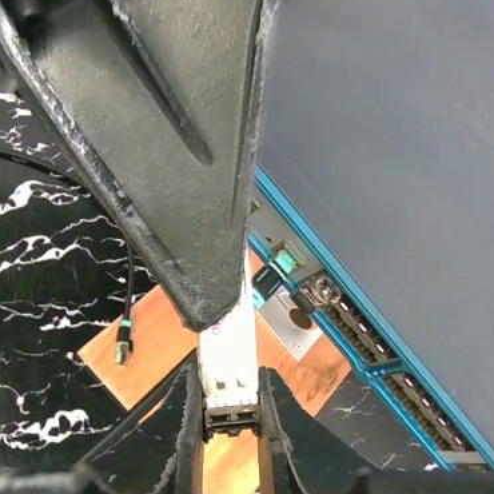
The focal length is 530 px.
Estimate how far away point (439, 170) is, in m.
0.291
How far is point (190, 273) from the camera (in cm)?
11.7
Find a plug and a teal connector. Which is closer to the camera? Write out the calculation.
Plug: at (231, 363), depth ≈ 13.1 cm
Teal connector: at (124, 341), depth ≈ 48.6 cm
Comparison: 13.1 < 48.6
Closer to the camera: plug
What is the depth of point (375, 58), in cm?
28.8
